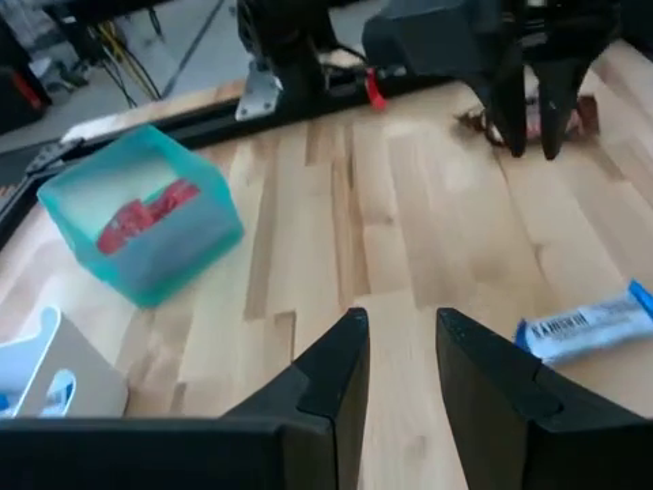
In the real scene, the point at 116,128 and the point at 536,218 are separated by 59 cm, point to point.
The point at 634,278 has a depth from the camera of 26 cm.
Along the camera's viewing axis, the point at 244,298 is 35 cm out.
The estimated depth of the point at 563,232 from the camera is 30 cm.
The straight-line distance between the point at 448,253 and the point at 244,298 is 16 cm.
